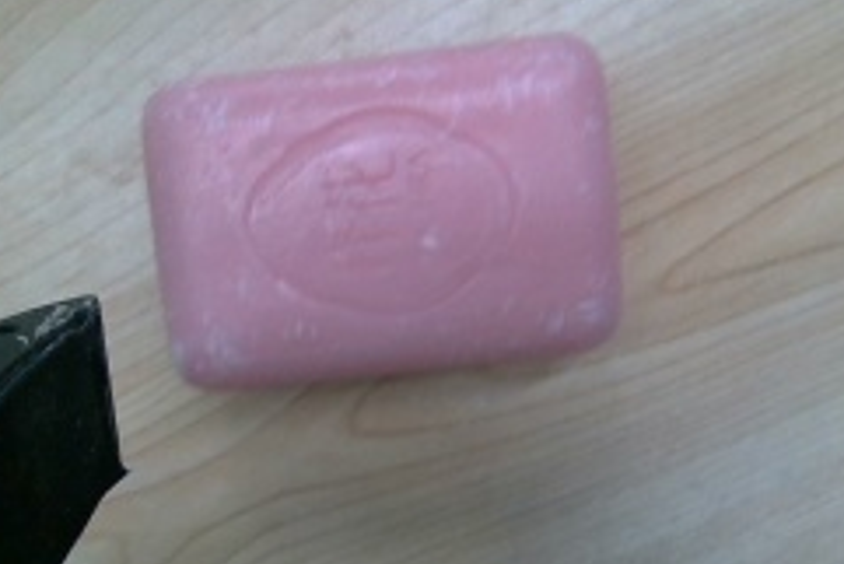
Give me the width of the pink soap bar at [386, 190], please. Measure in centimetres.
Around 5.0 cm across.
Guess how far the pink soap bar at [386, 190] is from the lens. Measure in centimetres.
Looks like 11.9 cm.
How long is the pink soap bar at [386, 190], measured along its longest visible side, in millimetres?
around 74 mm
